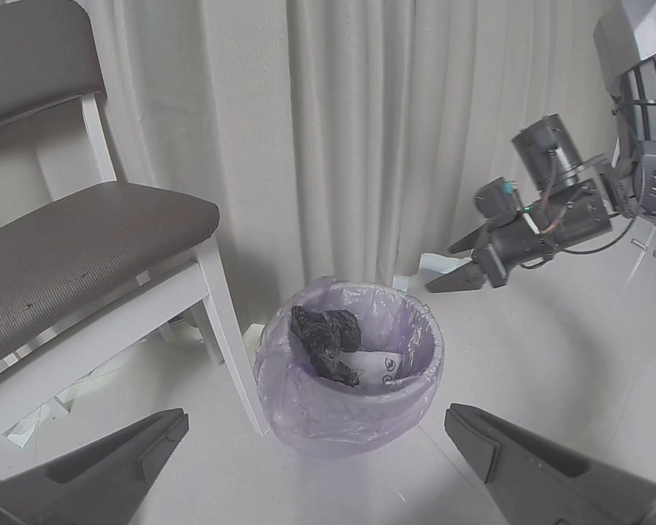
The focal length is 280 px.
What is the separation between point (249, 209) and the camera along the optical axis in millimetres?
508

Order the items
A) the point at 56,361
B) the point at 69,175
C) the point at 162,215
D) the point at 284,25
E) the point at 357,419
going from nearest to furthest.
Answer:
the point at 56,361, the point at 162,215, the point at 357,419, the point at 284,25, the point at 69,175

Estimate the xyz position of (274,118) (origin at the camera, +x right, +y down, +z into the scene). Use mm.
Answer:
(-83, -230, 416)

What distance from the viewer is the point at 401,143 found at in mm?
537

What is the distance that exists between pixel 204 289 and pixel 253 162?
27.4 cm

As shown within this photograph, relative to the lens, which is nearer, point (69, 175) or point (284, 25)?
point (284, 25)

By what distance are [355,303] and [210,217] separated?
308mm

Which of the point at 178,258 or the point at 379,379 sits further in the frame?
the point at 379,379

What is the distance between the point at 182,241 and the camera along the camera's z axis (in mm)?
217

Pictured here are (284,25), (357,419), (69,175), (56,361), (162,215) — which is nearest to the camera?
(56,361)

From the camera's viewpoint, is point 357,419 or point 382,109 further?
point 382,109

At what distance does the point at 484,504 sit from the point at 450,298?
575 mm

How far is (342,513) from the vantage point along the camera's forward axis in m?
0.35

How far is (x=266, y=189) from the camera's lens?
1.578 ft

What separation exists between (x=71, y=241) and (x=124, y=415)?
1.618 feet

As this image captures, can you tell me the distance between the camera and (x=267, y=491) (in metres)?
0.38

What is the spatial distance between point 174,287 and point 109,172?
36.4 centimetres

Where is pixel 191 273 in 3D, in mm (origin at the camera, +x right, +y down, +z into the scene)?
(-131, 10, 251)

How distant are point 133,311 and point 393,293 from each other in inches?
15.02

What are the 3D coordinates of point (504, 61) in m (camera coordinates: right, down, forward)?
(0.484, -0.543, 0.591)

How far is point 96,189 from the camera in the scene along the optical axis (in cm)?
36.0

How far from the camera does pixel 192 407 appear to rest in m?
0.50

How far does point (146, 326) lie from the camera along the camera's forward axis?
0.732 feet
